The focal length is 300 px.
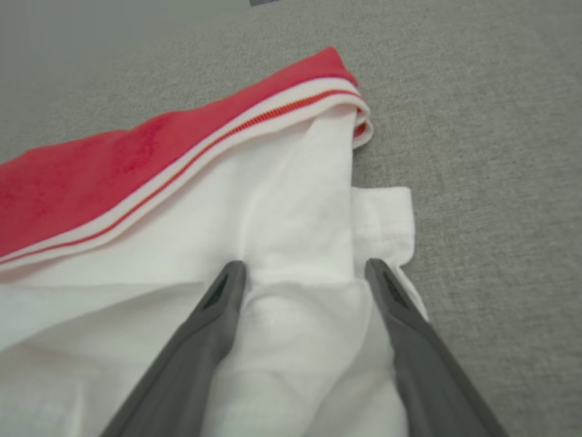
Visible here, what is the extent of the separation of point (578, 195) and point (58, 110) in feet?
0.934

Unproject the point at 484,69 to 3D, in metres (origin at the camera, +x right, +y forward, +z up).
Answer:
(0.085, 0.133, 0.066)

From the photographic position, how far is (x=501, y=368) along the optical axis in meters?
0.072

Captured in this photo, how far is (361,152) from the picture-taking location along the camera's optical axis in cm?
12.1

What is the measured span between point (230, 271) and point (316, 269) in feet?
0.091

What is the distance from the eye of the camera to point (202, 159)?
0.369ft

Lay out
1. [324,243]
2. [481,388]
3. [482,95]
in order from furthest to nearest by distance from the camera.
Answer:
[482,95]
[324,243]
[481,388]

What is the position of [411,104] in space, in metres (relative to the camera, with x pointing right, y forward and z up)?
(0.051, 0.129, 0.049)

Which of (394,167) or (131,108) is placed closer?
(394,167)

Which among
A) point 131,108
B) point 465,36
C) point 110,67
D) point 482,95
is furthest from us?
point 110,67

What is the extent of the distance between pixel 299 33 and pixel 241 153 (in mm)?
114

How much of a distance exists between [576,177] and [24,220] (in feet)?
0.692

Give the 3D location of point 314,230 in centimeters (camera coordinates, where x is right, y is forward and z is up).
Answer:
(0.7, 9.8, -0.4)

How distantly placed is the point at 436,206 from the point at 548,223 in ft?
0.109

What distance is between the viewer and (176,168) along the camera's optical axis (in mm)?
115

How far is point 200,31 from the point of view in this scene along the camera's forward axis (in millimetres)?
231

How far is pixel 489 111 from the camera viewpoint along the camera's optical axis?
11.8 centimetres

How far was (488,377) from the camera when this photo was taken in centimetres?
7.1

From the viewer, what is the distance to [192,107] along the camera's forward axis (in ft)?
0.546

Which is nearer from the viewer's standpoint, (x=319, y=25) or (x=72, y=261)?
(x=72, y=261)

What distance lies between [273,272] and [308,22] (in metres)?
0.173

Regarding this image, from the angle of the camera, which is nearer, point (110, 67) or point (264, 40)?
point (264, 40)

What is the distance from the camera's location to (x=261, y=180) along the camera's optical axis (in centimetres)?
11.5
